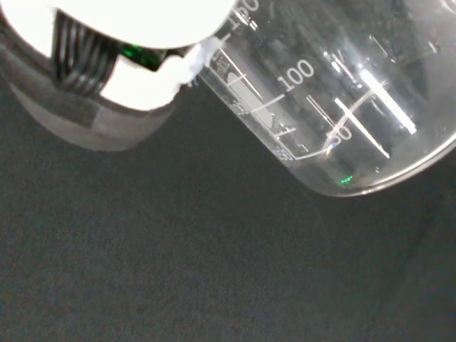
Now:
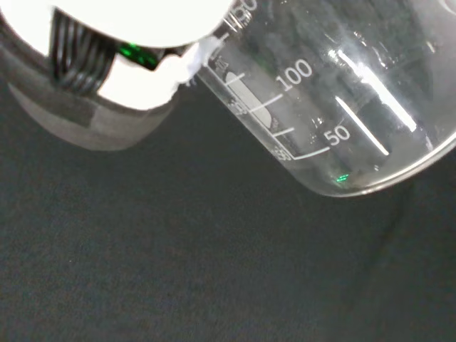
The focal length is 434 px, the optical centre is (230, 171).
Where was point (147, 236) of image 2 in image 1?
[156, 257]
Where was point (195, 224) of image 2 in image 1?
[207, 243]
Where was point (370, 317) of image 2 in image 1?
[397, 335]
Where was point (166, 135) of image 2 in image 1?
[174, 150]
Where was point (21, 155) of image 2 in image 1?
[20, 178]
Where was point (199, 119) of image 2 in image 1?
[209, 132]
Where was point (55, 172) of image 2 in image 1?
[57, 194]
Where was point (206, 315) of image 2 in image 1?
[221, 337]
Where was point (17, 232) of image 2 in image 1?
[19, 258]
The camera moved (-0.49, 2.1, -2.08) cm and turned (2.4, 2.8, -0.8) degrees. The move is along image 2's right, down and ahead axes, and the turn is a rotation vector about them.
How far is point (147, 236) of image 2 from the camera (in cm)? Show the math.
In image 1: (156, 257)
Lens distortion: small
Without the rotation = (156, 257) rotated by (-2.4, -2.8, 0.8) degrees = (132, 276)
Shift in y = 276 - 236 = 40 px
Pixels from centre = 276 - 171 = 105 px
Depth = (focal length * move down - pixels from centre * move ahead) / shift = (434 * 2.1 - 105 * (-2.08)) / 40 = (911.4 - (-218.4)) / 40 = 1129.8 / 40 = 28.2 cm
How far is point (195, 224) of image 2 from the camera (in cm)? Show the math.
In image 1: (207, 243)
Lens distortion: small
Without the rotation = (207, 243) rotated by (-2.4, -2.8, 0.8) degrees = (184, 262)
Shift in y = 262 - 224 = 38 px
Pixels from centre = 262 - 171 = 91 px
Depth = (focal length * move down - pixels from centre * move ahead) / shift = (434 * 2.1 - 91 * (-2.08)) / 38 = (911.4 - (-189.28)) / 38 = 1100.68 / 38 = 29.0 cm
